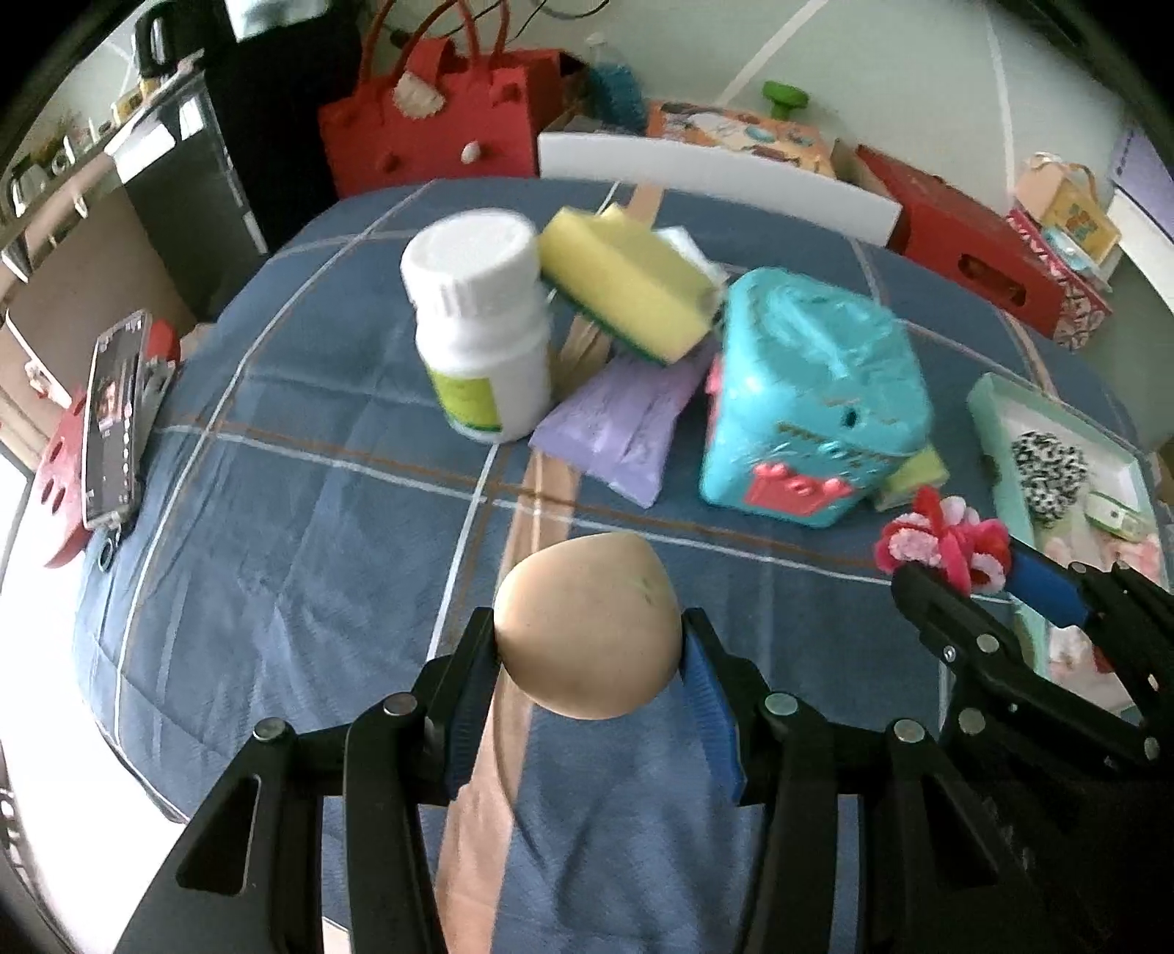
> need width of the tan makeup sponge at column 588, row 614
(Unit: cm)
4.5 cm
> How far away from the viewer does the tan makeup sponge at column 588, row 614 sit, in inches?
4.1 in
